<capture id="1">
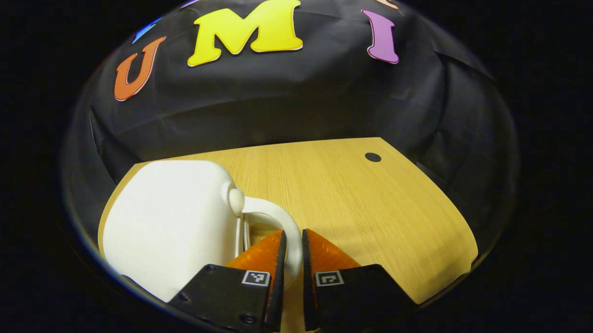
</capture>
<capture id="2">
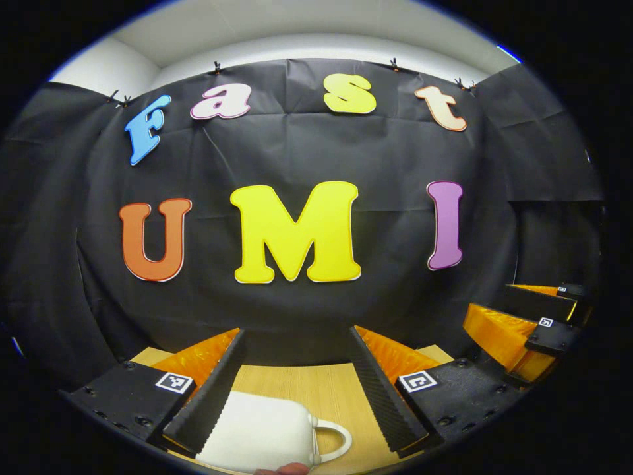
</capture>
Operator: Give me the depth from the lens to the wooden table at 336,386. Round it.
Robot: About 43 centimeters
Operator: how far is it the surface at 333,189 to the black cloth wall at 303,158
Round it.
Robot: About 13 centimeters
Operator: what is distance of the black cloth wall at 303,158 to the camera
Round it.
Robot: About 53 centimeters
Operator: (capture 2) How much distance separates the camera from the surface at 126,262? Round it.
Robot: About 46 centimeters
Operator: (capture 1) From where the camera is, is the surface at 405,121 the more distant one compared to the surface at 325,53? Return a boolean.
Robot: True
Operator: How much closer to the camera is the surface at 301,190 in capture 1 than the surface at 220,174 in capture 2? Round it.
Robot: 20 centimeters
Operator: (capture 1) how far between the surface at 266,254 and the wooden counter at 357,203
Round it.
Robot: About 22 centimeters
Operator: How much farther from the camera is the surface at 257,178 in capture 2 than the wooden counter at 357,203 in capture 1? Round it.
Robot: 24 centimeters
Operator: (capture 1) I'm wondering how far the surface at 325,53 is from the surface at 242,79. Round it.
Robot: About 24 centimeters
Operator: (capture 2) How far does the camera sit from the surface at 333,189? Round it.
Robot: About 53 centimeters
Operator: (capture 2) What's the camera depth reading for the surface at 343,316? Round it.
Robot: About 51 centimeters
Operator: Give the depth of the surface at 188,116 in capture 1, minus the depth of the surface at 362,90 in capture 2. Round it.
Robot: -22 centimeters
